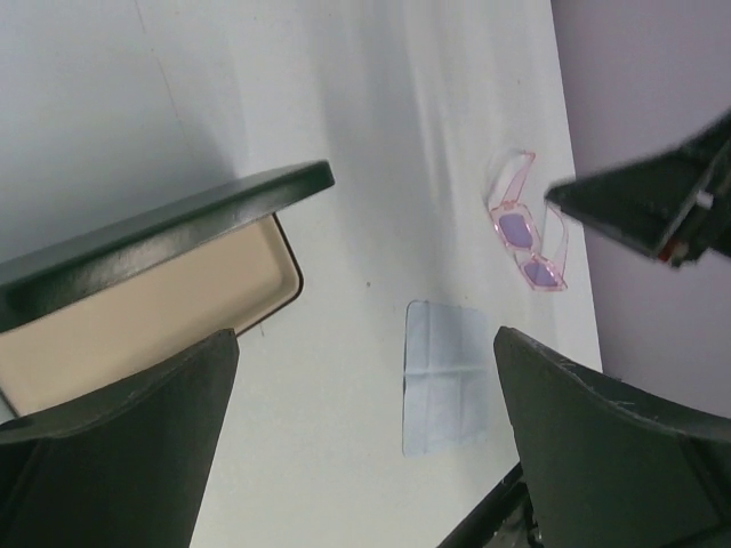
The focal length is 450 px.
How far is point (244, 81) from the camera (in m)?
0.290
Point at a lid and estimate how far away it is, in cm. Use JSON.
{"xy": [54, 276], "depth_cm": 13.8}
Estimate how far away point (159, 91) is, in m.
0.249
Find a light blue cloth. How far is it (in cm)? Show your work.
Pixel: (448, 339)
Edge pixels: (444, 448), (450, 307)
Size in pixels = sqrt((450 - 444)**2 + (448 - 307)**2) = 141 px
Real size ~ 13.4 cm
Depth = focal length * real size / size in pixels = 450 * 13.4 / 141 = 42.8 cm
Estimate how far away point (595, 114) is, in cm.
76.1
